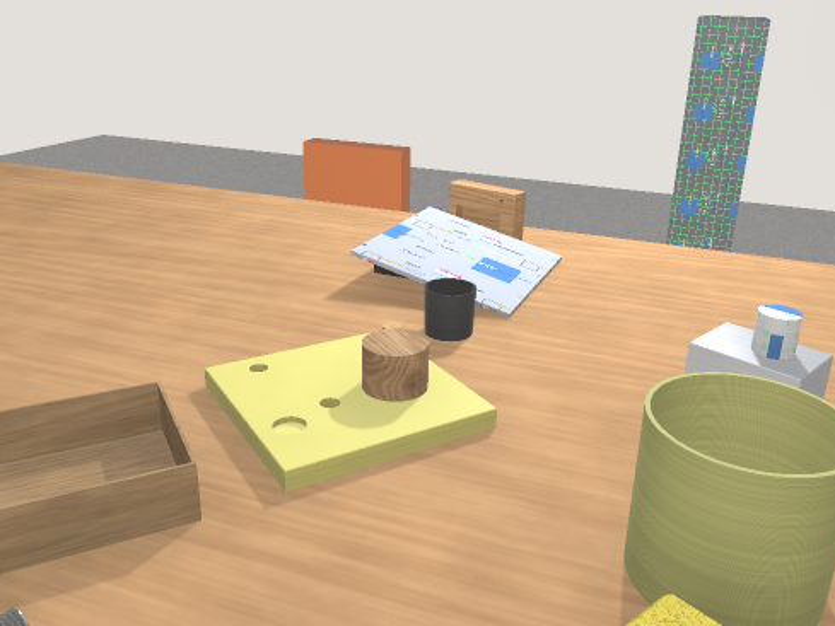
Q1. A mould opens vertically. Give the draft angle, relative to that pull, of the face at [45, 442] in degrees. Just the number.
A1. 0

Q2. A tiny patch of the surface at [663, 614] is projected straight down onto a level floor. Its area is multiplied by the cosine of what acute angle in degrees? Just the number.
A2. 1

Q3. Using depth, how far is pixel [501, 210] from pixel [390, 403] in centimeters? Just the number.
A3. 36.6

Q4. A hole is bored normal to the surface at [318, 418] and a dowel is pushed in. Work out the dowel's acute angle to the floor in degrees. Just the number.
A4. 90

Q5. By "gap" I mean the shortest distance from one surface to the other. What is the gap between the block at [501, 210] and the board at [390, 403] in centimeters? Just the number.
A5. 26.3

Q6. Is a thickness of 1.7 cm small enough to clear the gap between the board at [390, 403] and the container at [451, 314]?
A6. yep

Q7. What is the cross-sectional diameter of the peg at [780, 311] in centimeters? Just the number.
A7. 2.3

